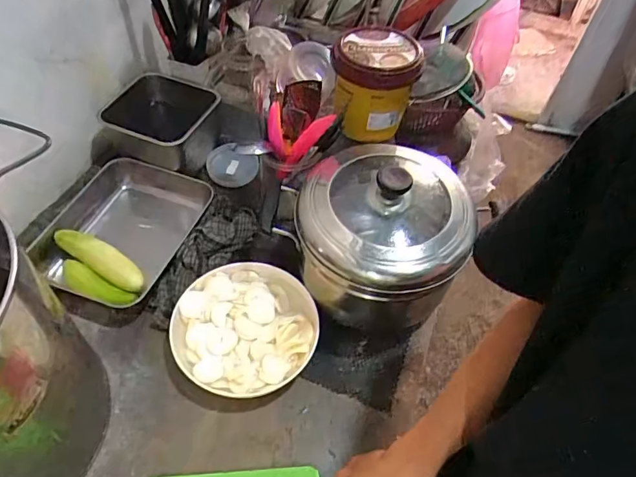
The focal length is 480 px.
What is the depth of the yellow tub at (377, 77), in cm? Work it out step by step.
Edge pixels: (377, 26), (377, 142)
Actual span ≈ 16.9 cm
Span in pixels = 142 − 26 = 116 px
Distance = focal length × actual span / span in pixels = 480 × 16.9 / 116 = 69.9 cm
